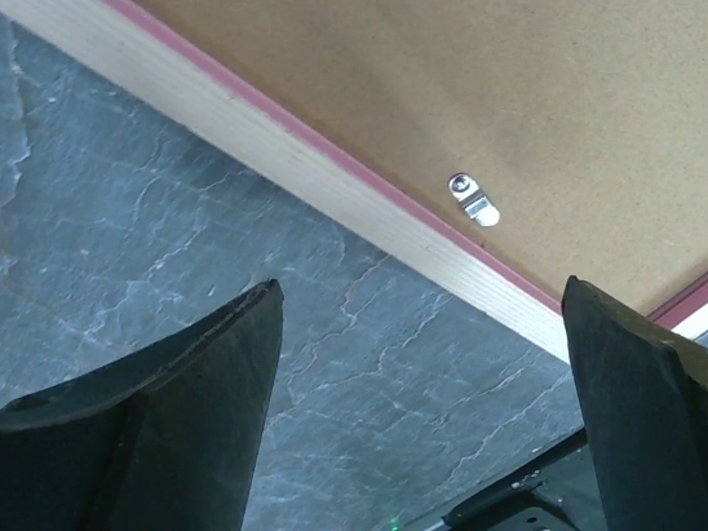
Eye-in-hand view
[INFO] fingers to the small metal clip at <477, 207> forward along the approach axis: 39mm
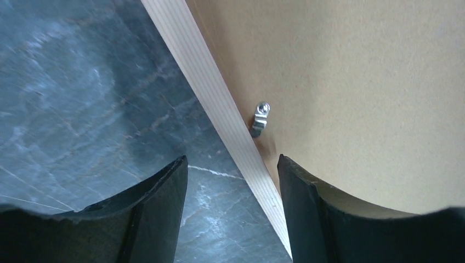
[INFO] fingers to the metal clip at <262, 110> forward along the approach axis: 17mm
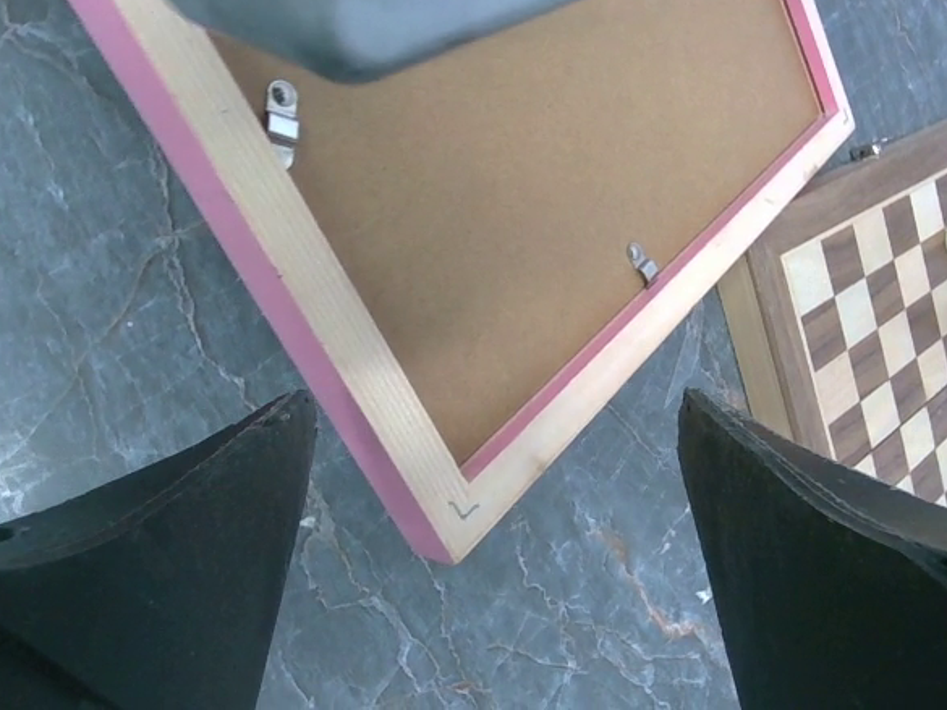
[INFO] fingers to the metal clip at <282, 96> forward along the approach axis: 73mm
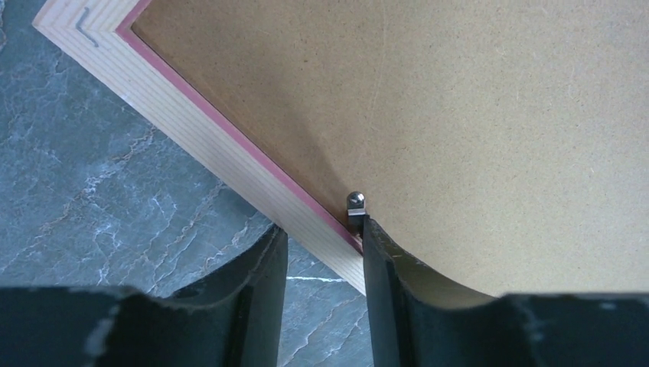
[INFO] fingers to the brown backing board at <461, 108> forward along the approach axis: 23mm
